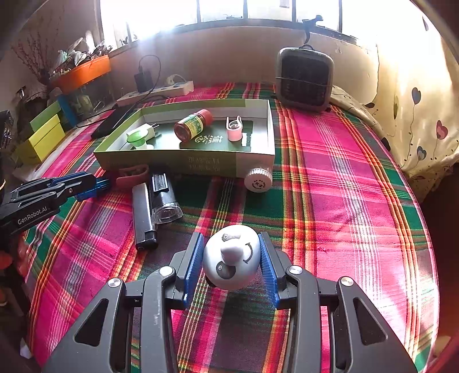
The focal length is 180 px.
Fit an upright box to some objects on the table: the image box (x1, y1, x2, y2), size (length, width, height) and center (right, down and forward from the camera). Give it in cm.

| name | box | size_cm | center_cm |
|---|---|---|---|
| white round cap | [244, 168, 273, 193] | [2.6, 0.7, 2.6] | [2.8, -0.4, 16.9] |

